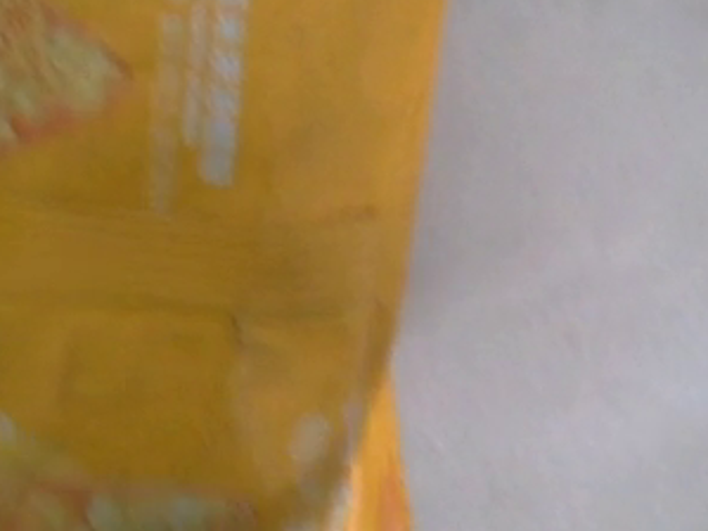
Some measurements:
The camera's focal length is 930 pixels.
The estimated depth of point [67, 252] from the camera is ten centimetres.
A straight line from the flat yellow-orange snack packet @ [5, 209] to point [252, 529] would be five centimetres long.
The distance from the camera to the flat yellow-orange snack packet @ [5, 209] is ten centimetres.
